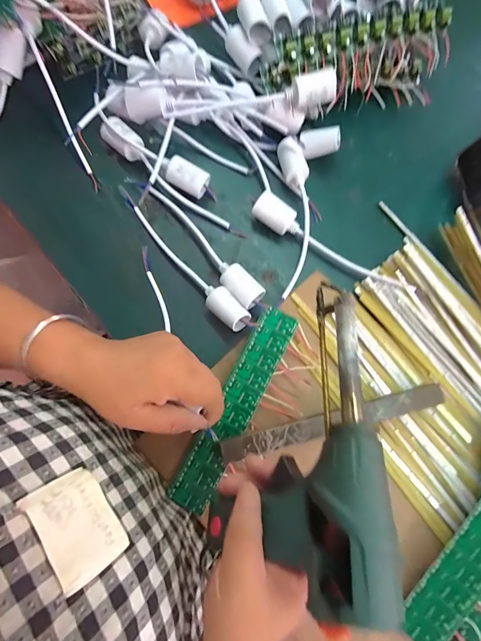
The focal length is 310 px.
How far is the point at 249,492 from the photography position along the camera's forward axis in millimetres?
195

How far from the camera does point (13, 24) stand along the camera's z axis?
32.8cm

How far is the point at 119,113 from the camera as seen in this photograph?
15.33 inches

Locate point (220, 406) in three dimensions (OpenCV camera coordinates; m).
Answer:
(-0.015, 0.067, 0.238)

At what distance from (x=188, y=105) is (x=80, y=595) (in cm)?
43.9

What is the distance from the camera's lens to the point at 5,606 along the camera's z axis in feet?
0.49

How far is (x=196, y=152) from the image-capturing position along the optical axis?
1.286 feet

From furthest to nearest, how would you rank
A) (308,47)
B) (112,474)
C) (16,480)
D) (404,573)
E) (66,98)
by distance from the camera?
(66,98) > (308,47) > (404,573) > (112,474) > (16,480)

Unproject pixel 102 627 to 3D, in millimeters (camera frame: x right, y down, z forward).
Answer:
(-73, 162, 160)

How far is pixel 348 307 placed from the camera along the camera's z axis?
0.670 feet

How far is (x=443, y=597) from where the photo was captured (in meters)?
0.25

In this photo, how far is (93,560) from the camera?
0.17 meters

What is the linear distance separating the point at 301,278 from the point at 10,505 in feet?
0.98

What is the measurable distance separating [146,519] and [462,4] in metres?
0.89

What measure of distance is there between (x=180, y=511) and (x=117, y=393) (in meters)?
0.14

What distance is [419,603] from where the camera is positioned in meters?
0.26

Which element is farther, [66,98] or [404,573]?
[66,98]

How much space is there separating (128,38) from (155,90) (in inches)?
5.79

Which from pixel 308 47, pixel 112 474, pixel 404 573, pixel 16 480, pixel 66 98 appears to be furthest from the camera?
pixel 66 98

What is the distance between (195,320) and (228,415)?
111 millimetres

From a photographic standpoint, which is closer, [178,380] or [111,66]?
[178,380]

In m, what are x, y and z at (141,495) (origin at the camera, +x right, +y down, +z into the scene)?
(-0.072, 0.129, 0.226)

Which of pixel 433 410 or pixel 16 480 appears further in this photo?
pixel 433 410
